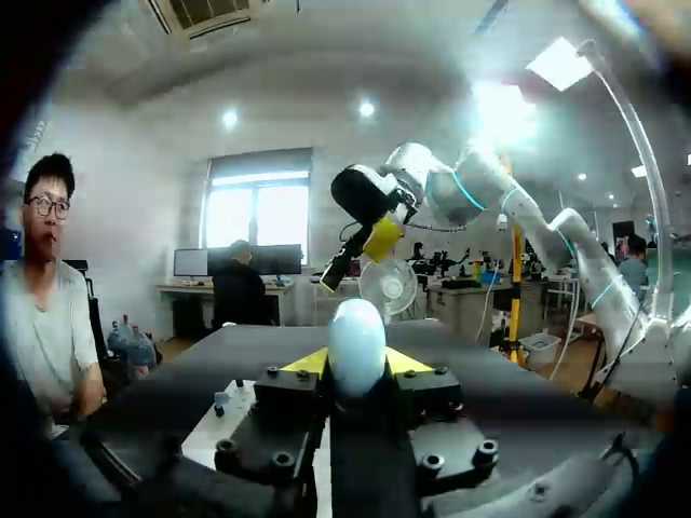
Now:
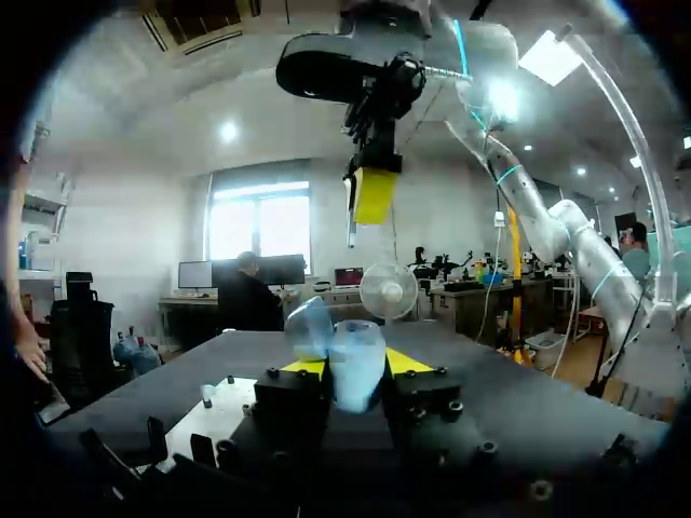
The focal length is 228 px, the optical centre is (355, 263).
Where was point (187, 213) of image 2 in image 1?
[184, 199]
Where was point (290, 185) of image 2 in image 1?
[290, 174]
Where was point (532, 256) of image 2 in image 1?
[530, 257]
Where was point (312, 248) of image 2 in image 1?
[309, 239]
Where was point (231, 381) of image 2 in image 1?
[240, 384]
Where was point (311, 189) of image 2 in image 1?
[311, 179]
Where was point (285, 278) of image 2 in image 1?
[281, 268]
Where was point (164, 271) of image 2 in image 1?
[160, 258]
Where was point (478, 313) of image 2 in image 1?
[475, 312]
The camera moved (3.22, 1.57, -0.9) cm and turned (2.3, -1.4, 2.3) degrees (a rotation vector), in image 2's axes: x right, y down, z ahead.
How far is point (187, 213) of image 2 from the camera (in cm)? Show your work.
In image 1: (184, 199)
Lens distortion: too large to triangulate
Depth by eye ≈ 252.7 cm
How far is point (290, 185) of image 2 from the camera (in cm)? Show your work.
In image 1: (290, 174)
Lens distortion: too large to triangulate
Depth by eye ≈ 277.5 cm
